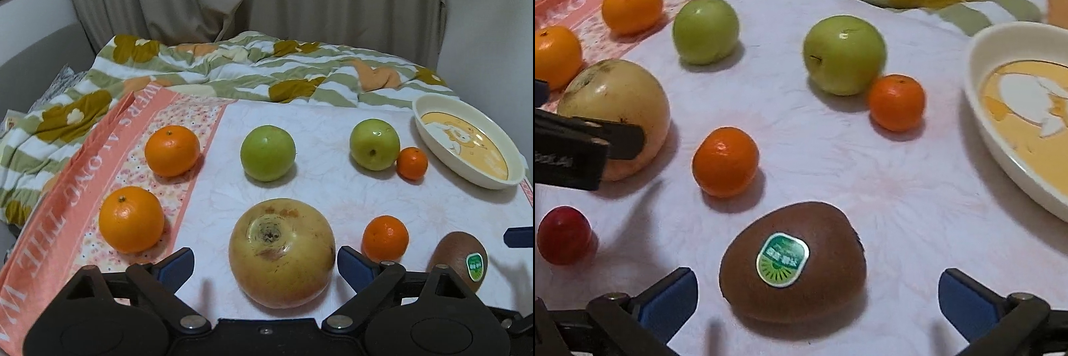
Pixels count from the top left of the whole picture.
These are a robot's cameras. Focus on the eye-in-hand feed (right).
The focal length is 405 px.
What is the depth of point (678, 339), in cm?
17.2
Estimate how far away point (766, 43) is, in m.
0.314
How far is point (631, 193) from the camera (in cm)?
22.4
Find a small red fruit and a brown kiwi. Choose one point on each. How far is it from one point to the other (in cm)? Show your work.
Small red fruit: pixel (564, 235), depth ~ 18.1 cm
Brown kiwi: pixel (794, 272), depth ~ 15.4 cm
Offset in the image plane ~ 12.3 cm
Depth offset = 18.1 - 15.4 = 2.7 cm
Total distance = sqrt(offset in the image plane**2 + depth offset**2) = sqrt(12.3**2 + 2.7**2) = 12.6 cm
